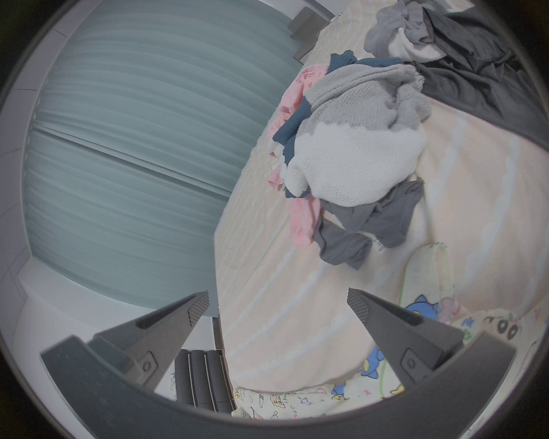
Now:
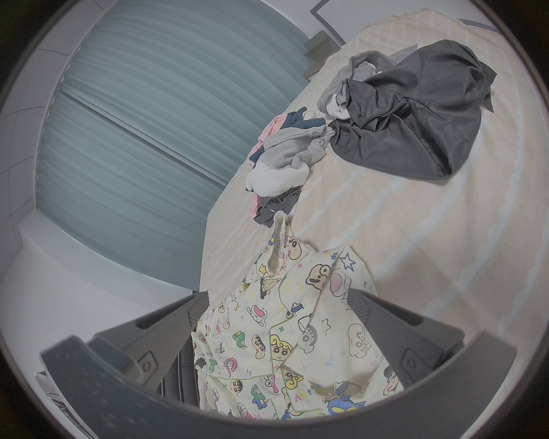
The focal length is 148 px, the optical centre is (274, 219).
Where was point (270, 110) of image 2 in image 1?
[265, 100]
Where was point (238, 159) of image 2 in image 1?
[237, 162]
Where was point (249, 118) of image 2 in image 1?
[242, 112]
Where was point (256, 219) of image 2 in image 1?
[323, 253]
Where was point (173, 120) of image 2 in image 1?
[154, 130]
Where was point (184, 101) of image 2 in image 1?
[162, 106]
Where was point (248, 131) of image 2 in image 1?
[244, 127]
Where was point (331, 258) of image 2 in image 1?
out of view
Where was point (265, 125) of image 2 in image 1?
[263, 117]
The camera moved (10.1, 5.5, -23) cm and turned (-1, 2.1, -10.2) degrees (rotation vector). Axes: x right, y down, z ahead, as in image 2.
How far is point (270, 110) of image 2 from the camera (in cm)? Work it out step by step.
Same point in image 1: (265, 100)
Lens distortion: too large to triangulate
Depth ≈ 118.1 cm
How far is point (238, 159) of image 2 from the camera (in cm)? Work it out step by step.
Same point in image 1: (237, 162)
Lens distortion: small
Without the rotation = (237, 162) rotated by (1, -2.1, 10.2) degrees = (242, 152)
Disparity in y = 152 − 159 = -7 px, too small to triangulate
Depth ≈ 131.5 cm
